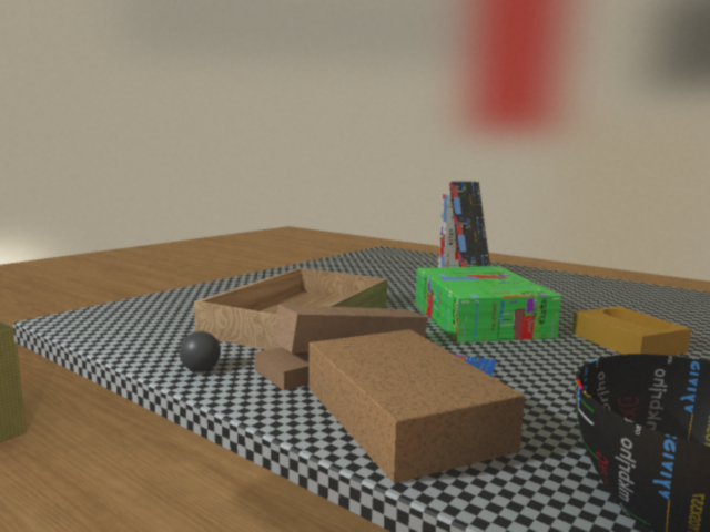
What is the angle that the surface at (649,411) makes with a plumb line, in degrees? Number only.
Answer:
23
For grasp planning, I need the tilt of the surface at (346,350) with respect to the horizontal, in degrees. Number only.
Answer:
0
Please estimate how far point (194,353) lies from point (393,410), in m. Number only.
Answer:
0.255
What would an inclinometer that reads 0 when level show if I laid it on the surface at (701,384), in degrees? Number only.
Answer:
82
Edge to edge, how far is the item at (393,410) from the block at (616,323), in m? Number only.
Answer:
0.265
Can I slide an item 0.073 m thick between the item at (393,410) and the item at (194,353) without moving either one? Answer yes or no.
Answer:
Yes.
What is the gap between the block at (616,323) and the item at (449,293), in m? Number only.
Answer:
0.030
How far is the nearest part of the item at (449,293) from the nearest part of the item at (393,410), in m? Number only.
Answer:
0.120
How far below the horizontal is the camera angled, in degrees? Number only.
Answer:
12
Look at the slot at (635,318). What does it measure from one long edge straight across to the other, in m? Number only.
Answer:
0.040
